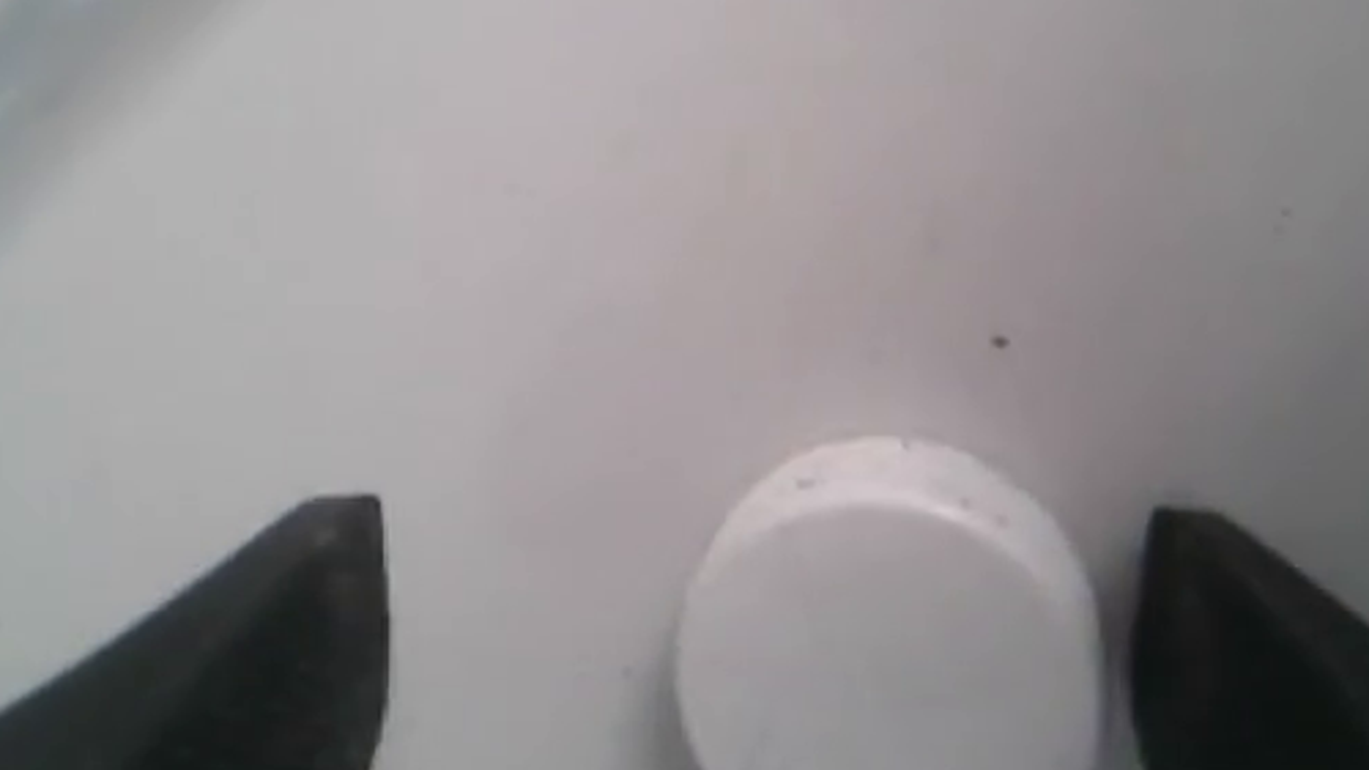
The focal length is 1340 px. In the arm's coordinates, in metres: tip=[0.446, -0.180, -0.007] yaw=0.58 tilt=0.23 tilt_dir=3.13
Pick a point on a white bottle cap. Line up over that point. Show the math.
White bottle cap: at (885, 669)
Spot straight below the gripper: (795, 567)
Offset right in the picture ≈ 0.008 m
Offset up in the picture ≈ -0.010 m
Picture right, in the arm's axes = (cos(yaw), sin(yaw)) = (cos(0.58), sin(0.58)) = (0.836, 0.548)
Picture up, in the arm's axes = (-sin(yaw), cos(yaw)) = (-0.548, 0.836)
Move = offset right × picture right + offset up × picture up = 0.008 × (0.836, 0.548) + (-0.010) × (-0.548, 0.836) = (0.012, -0.004) m
Goal = tip + move = (0.446, -0.180) + (0.012, -0.004) = (0.458, -0.184) m
Length of the move = √(0.012² + (-0.004)²) = 0.013 m
Lined up to begin with (within 0.02 m)? 0.013 < 0.02, so yes
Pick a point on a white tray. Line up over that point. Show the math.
White tray: at (718, 58)
Spot straight below the gripper: (795, 567)
Offset right in the picture ≈ -0.011 m
Offset up in the picture ≈ 0.045 m
Picture right, in the arm's axes = (cos(yaw), sin(yaw)) = (cos(0.58), sin(0.58)) = (0.836, 0.548)
Picture up, in the arm's axes = (-sin(yaw), cos(yaw)) = (-0.548, 0.836)
Move = offset right × picture right + offset up × picture up = -0.011 × (0.836, 0.548) + 0.045 × (-0.548, 0.836) = (-0.034, 0.032) m
Goal = tip + move = (0.446, -0.180) + (-0.034, 0.032) = (0.412, -0.148) m
Length of the move = √((-0.034)² + 0.032²) = 0.047 m
Lined up to begin with (within 0.02 m)? 0.047 ≥ 0.02, so no
